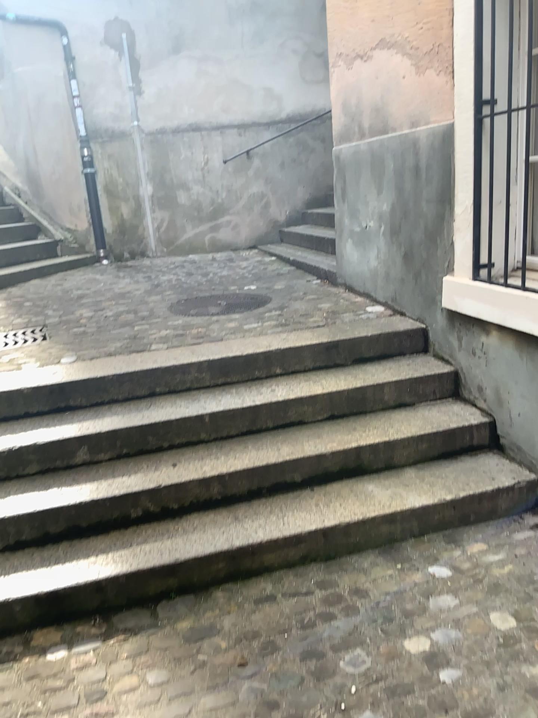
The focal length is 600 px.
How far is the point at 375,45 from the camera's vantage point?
11.1 feet

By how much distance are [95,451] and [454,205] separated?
200cm

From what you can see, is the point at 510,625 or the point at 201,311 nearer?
the point at 510,625

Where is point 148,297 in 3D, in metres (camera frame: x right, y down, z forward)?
(-0.87, -0.39, 4.35)

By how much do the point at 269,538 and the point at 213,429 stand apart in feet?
2.08

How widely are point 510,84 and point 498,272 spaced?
81 cm

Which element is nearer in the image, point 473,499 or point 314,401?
point 473,499

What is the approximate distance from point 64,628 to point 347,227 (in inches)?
119

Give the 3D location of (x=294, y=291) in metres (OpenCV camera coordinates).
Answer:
(0.18, -0.40, 4.07)

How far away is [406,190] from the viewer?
329 cm

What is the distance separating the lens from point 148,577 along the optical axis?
2195mm

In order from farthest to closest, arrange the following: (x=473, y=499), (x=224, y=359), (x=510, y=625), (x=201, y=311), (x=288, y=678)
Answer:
(x=201, y=311), (x=224, y=359), (x=473, y=499), (x=510, y=625), (x=288, y=678)

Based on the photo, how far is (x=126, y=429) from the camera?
269 cm

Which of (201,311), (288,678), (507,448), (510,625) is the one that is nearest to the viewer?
(288,678)

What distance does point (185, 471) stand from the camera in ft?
8.30

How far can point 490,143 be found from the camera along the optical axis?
8.76 ft

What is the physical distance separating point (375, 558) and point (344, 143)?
274 centimetres

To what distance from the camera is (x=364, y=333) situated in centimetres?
319

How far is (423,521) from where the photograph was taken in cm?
243

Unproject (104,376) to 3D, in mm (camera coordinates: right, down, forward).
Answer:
(-790, 119, 2887)

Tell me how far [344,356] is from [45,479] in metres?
1.56

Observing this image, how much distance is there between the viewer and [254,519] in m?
2.38

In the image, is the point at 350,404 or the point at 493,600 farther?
the point at 350,404
